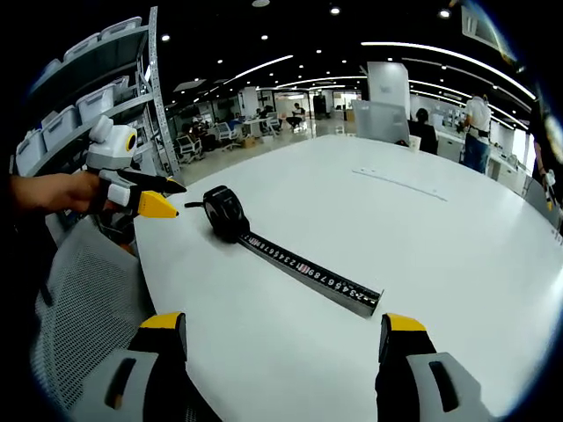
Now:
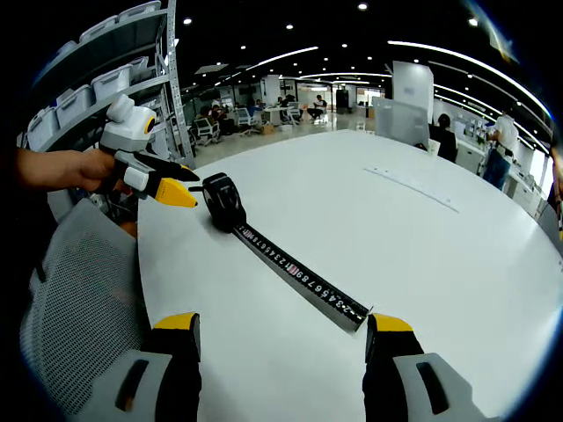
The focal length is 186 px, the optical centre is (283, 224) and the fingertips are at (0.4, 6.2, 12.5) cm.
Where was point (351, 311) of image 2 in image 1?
[365, 297]
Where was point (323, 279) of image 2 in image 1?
[334, 273]
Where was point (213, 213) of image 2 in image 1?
[214, 224]
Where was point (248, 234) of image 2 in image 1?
[254, 242]
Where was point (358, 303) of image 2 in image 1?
[370, 290]
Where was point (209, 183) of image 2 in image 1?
[212, 196]
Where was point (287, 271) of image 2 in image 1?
[298, 270]
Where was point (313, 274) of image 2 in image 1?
[324, 270]
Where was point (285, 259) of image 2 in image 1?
[295, 260]
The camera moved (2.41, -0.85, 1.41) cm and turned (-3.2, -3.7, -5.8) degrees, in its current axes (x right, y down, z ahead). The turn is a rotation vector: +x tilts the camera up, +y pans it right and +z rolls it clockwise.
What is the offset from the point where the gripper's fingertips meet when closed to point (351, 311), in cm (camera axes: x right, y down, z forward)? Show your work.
Same point in image 1: (365, 297)
Lens distortion: noticeable, but triangulation still works here
Without the rotation = (365, 297) rotated by (3.2, 3.7, 5.8) degrees = (370, 296)
Disparity in x = 370 − 351 = 19 px
Pixels from centre = 370 − 283 = 87 px
Depth = (focal length × move right − pixels from centre × move ahead) ÷ disparity = (186 × 2.41 − 87 × 1.41) ÷ 19 = (448.26 − 122.67) ÷ 19 = 325.59 ÷ 19 = 17.1 cm
Right of the camera ≈ 7.1 cm
Down from the camera ≈ 9.1 cm
From the fingertips = (right, down, depth) − fingertips = (7.1, 9.1, 17.1) − (0.4, 6.2, 12.5) = (6.7, 2.9, 4.6) cm
Between the fingers? no
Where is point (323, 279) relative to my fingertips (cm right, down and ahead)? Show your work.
Same point in image 1: (334, 273)
Lens distortion: small
Without the rotation = (334, 273) rotated by (3.2, 3.7, 5.8) degrees = (342, 268)
Disparity in x = 342 − 323 = 19 px
Pixels from centre = 342 − 283 = 59 px
Depth = (focal length × move right − pixels from centre × move ahead) ÷ disparity = (186 × 2.41 − 59 × 1.41) ÷ 19 = (448.26 − 83.19) ÷ 19 = 365.07 ÷ 19 = 19.2 cm
Right of the camera ≈ 4.3 cm
Down from the camera ≈ 5.9 cm
From the fingertips = (right, down, depth) − fingertips = (4.3, 5.9, 19.2) − (0.4, 6.2, 12.5) = (3.9, -0.3, 6.7) cm
Between the fingers? no
